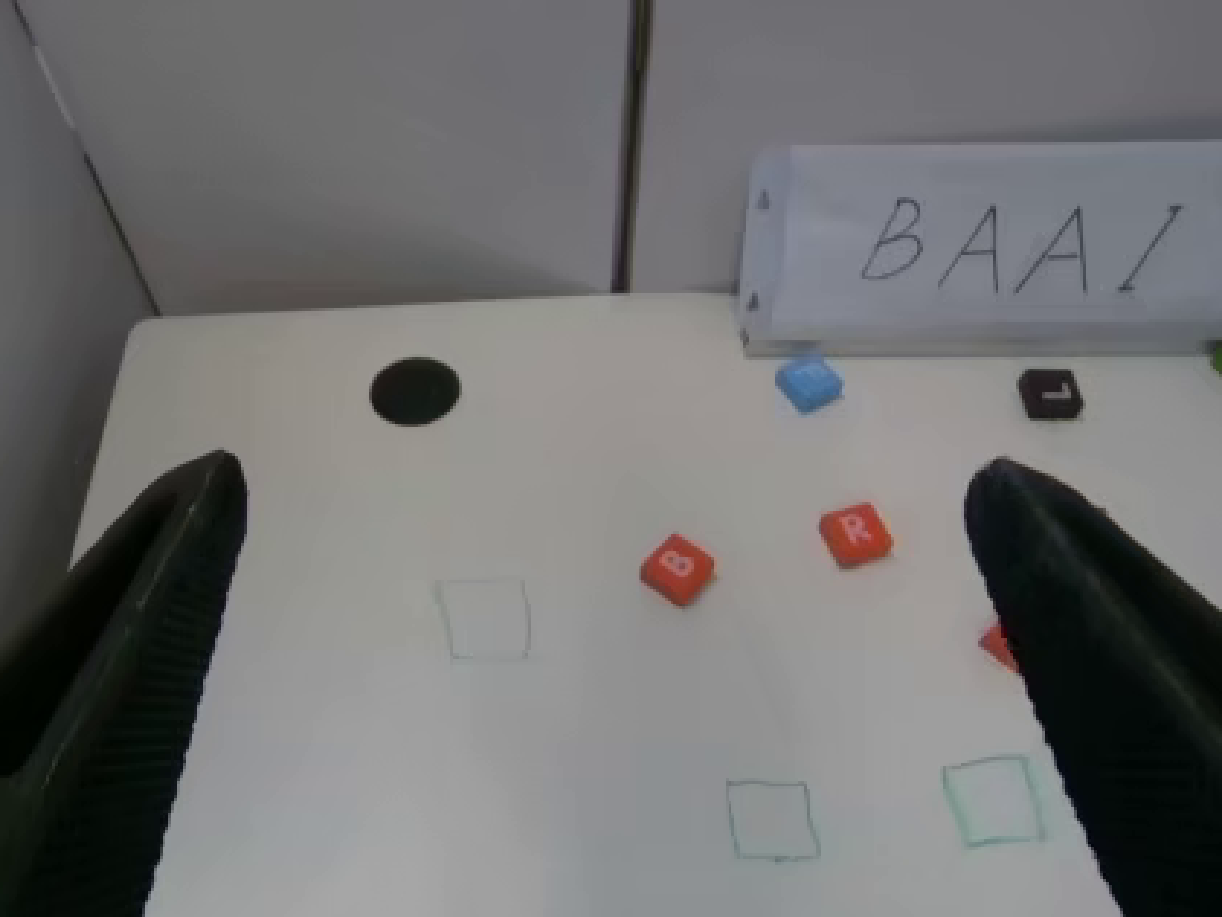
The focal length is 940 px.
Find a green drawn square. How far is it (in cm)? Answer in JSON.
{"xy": [1002, 770], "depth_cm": 46.8}
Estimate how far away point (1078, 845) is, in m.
0.45
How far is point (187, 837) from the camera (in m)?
0.46
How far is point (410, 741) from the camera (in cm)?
48.2
